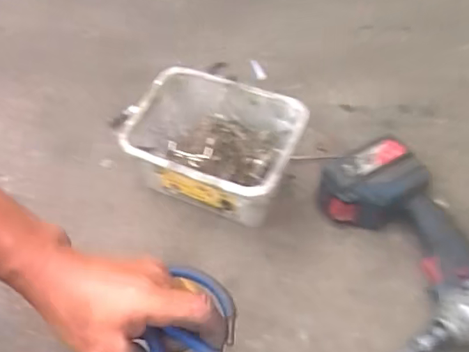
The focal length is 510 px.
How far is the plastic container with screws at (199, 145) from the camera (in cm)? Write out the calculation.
Edge pixels: (120, 115), (283, 177)
True size: about 21.2 cm
Size in the image = sqrt((283 - 120)^2 + (177 - 115)^2) = 174 px
Depth = focal length * true size / size in the image = 510 * 21.2 / 174 = 62.1 cm
